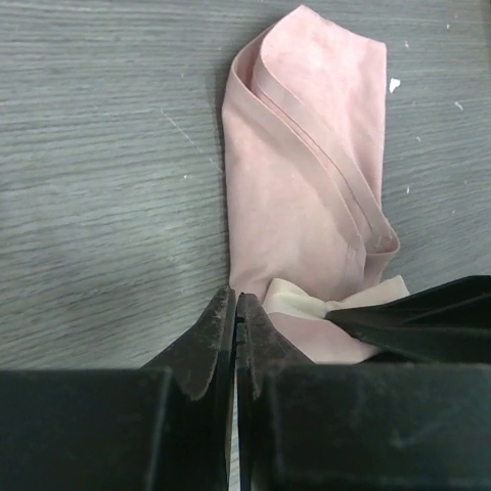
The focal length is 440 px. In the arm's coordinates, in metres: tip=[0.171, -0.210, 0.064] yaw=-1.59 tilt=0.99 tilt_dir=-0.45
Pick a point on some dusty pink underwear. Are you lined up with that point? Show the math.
Dusty pink underwear: at (309, 174)
Where the gripper would land if lowered straight down: (172, 288)
Gap right in the picture ≈ 0.066 m
Gap up in the picture ≈ 0.053 m
Picture right, in the arm's axes = (cos(yaw), sin(yaw)) = (cos(-1.59), sin(-1.59)) = (-0.019, -1.000)
Picture up, in the arm's axes = (-sin(yaw), cos(yaw)) = (1.000, -0.019)
Move = gap right · picture right + gap up · picture up = 0.066 · (-0.019, -1.000) + 0.053 · (1.000, -0.019) = (0.052, -0.067) m
Target = tip + move = (0.171, -0.210) + (0.052, -0.067) = (0.223, -0.277) m
Length of the move = √(0.052² + (-0.067)²) = 0.085 m
Lined up (within 0.02 m)? 0.085 ≥ 0.02, so no
